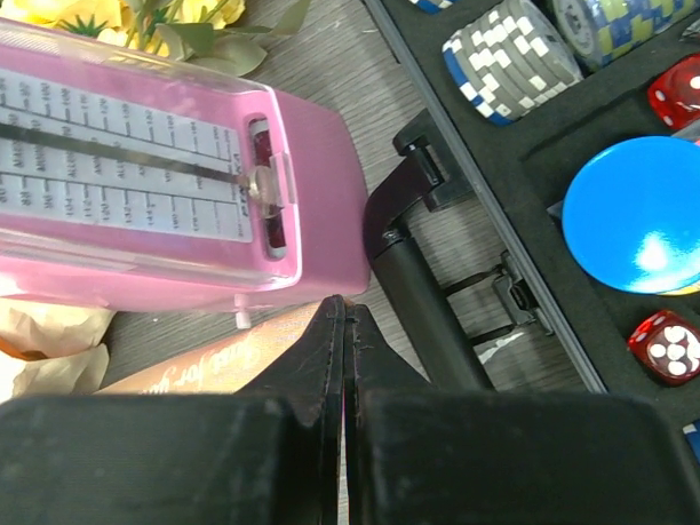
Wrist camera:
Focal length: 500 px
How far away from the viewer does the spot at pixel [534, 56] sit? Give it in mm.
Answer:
161 mm
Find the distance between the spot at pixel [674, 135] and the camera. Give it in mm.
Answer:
155 mm
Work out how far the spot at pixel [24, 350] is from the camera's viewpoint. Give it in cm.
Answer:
22.6 cm
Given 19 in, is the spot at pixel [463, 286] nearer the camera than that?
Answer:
Yes
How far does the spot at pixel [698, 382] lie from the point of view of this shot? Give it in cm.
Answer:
15.6 cm
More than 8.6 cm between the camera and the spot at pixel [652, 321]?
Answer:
Yes
